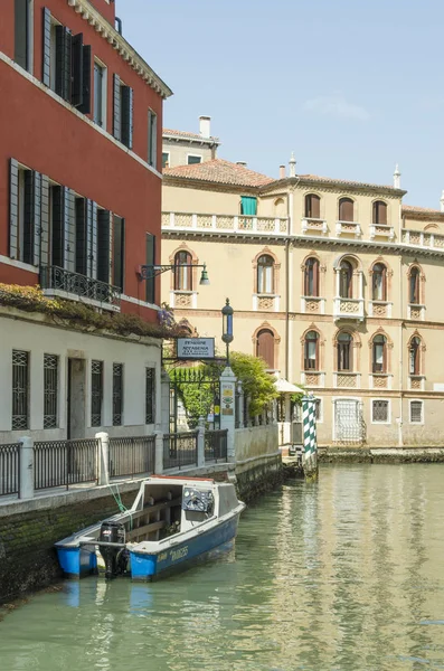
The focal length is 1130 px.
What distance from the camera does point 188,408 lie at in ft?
124

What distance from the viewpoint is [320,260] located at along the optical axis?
48.8 metres

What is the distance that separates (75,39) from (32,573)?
10.0 m

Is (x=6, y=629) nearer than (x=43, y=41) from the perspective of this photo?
Yes

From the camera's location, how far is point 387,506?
2919 centimetres

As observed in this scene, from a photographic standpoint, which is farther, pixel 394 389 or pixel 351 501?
pixel 394 389

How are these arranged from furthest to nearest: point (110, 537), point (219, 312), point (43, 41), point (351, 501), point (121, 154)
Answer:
point (219, 312)
point (351, 501)
point (121, 154)
point (43, 41)
point (110, 537)

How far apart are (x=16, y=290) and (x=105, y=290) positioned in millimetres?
4488

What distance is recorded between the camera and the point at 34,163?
61.3 ft

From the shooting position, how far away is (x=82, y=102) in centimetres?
2042

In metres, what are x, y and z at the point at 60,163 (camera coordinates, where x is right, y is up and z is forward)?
(-2.85, 3.03, 19.91)

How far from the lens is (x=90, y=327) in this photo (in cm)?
2061

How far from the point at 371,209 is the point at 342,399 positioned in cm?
851

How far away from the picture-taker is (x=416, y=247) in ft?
165

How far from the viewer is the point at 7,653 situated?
12.1 meters

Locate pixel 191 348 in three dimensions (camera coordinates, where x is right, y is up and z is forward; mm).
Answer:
(-686, -292, 25594)

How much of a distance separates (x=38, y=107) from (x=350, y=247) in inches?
1240

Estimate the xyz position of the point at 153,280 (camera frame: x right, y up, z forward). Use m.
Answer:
(-1.57, 1.27, 25.89)

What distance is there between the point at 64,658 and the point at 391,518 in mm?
15334

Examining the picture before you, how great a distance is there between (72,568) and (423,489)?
20.6m

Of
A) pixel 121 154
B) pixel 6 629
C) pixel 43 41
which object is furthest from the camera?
pixel 121 154

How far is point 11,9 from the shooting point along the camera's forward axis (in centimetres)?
1773

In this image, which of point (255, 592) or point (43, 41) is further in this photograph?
point (43, 41)
